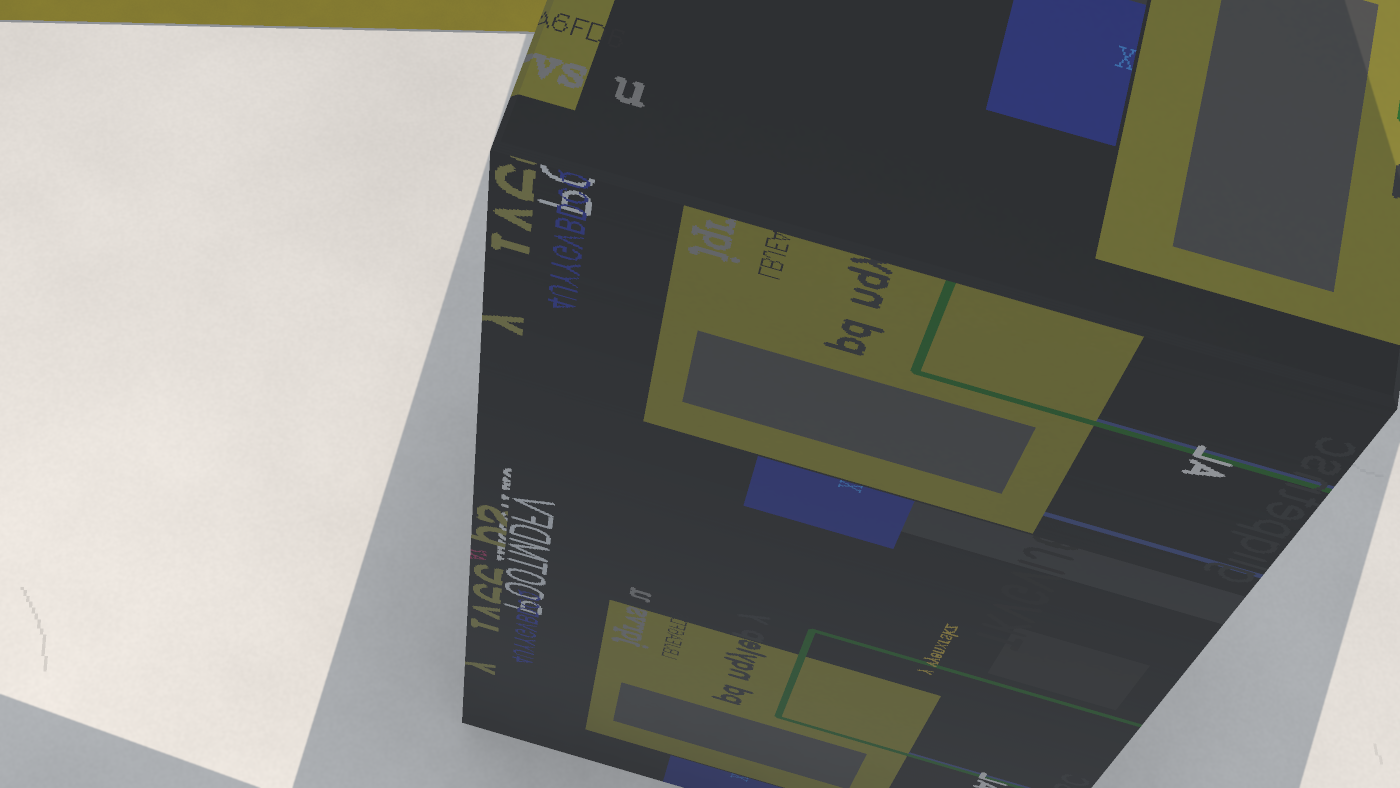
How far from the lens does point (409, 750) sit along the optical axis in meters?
0.37

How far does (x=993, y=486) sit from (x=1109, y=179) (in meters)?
0.04

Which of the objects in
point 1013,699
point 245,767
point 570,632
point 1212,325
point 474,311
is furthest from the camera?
point 474,311

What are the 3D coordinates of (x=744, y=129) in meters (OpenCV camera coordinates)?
(0.004, -0.026, 0.231)

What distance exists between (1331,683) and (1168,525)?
15.1cm

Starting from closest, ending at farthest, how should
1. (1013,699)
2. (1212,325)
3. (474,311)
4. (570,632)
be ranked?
(1212,325), (1013,699), (570,632), (474,311)

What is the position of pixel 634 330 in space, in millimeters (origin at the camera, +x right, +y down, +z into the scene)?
(-7, -7, 251)

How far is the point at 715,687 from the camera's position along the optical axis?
332 mm

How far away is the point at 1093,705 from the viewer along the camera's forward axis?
30.3 cm

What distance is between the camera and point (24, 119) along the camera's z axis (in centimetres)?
41.8

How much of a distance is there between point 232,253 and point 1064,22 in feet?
0.68

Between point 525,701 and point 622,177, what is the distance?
0.485ft

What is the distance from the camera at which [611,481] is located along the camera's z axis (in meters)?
0.28

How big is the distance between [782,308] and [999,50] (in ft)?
0.11

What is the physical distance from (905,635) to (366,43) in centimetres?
18.7

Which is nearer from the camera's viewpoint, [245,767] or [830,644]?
[830,644]

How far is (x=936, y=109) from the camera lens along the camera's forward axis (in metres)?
0.23

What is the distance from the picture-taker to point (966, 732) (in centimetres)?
32.2

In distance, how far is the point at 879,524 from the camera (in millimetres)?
275

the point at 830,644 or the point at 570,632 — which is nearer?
the point at 830,644

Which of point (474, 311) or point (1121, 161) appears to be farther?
point (474, 311)

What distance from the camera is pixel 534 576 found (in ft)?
1.03

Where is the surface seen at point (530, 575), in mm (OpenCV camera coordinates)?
(-23, 25, 315)
